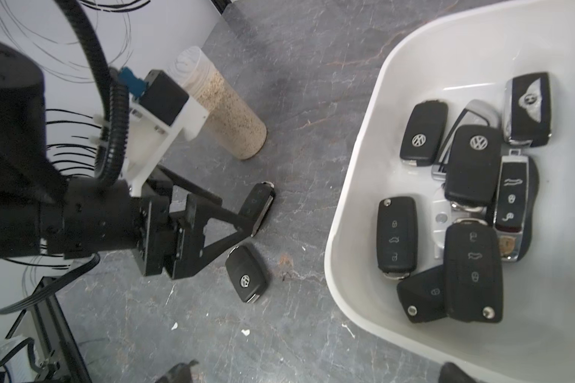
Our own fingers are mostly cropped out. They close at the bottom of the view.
- The sandy tumbler located at [223, 109]: how do the jaws need to move on all three axes to get there?
- left by 0.112 m, up by 0.067 m, forward by 0.266 m
- Is the white storage box located at [356, 176] higher or lower than the gripper's aim point in the wrist camera, and by what distance?
- up by 0.028 m
- Along the gripper's axis, how far is the white storage box located at [356, 176] ahead of the jaws?
- 0.140 m
- need to line the fingers up with the white storage box located at [356, 176], which way, left or right?
- right
